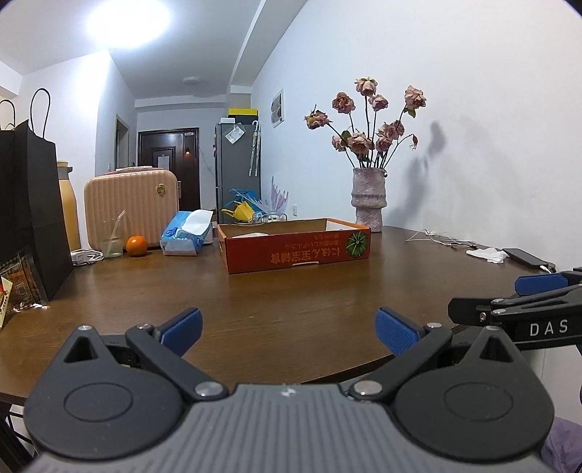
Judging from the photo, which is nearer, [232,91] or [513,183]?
[513,183]

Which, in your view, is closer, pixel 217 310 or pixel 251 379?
pixel 251 379

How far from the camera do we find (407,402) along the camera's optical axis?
1.99 inches

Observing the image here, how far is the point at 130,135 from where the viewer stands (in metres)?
3.78

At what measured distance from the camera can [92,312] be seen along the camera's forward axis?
0.32m

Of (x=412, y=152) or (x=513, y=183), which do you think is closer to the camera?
(x=513, y=183)

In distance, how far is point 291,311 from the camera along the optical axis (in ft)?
1.17

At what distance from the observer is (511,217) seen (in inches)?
23.82

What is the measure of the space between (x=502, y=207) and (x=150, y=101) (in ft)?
16.88

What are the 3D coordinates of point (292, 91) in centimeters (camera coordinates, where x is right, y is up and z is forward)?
(2.1, 134.1, 214.2)

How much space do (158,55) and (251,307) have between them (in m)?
3.62

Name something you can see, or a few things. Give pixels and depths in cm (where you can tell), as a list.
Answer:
- phone (524, 257)
- shallow red cardboard box (297, 251): 55.1 cm
- glass (111, 240)
- brown table (255, 309): 36.4 cm
- tissue pack (186, 233): 63.8 cm
- pink case (131, 207): 69.4 cm

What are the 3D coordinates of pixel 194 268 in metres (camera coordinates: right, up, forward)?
(-0.203, -0.054, 0.550)

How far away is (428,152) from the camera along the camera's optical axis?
902 millimetres

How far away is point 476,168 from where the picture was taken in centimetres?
70.9

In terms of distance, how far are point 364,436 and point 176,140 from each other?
5289 millimetres

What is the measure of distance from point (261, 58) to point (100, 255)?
3167 mm

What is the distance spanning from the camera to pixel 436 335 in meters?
0.08
